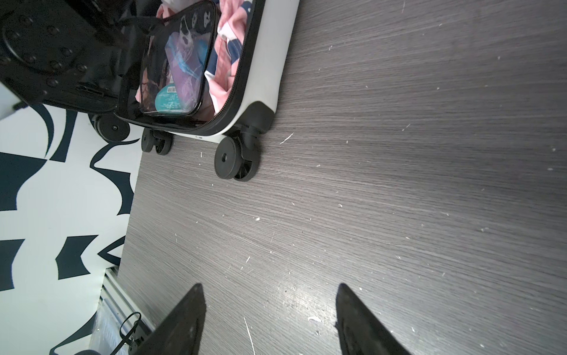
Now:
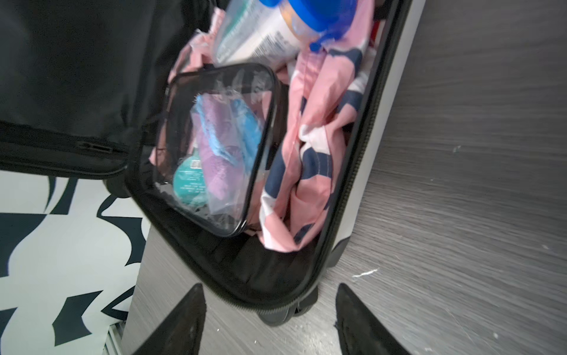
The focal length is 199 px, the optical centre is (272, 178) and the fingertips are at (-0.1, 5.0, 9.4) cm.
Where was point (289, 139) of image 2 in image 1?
[217, 38]
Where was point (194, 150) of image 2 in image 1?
[169, 80]
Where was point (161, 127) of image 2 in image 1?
[143, 68]
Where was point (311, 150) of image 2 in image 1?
[229, 42]
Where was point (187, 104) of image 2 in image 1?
[161, 44]
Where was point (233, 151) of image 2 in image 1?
[194, 69]
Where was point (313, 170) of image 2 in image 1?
[235, 55]
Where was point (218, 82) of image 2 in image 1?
[182, 22]
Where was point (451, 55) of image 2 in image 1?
out of view
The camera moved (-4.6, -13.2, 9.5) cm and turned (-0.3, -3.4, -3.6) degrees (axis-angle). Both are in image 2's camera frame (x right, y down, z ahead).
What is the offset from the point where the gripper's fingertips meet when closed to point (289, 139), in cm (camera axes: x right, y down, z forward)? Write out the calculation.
Same point in image 1: (217, 38)
Lens distortion: small, but non-square pixels can throw off triangulation
Depth by eye ≈ 13.5 cm
Right of the camera ≈ 1.1 cm
Down from the camera ≈ -2.4 cm
Offset = (right, down, depth) - fingertips = (1.1, -2.4, 13.5) - (-0.1, 5.0, 9.4) = (1.2, -7.4, 4.1) cm
Would the fingertips close on that exact spot? no
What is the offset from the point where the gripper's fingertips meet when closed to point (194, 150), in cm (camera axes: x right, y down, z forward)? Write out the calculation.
Same point in image 1: (169, 80)
Lens distortion: small, but non-square pixels can throw off triangulation
Depth by eye ≈ 22.2 cm
Right of the camera ≈ -8.7 cm
Down from the camera ≈ -2.9 cm
Offset = (right, down, depth) - fingertips = (-8.7, -2.9, 22.2) - (-0.1, 5.0, 9.4) = (-8.6, -7.9, 12.8) cm
Would the fingertips close on that exact spot? no
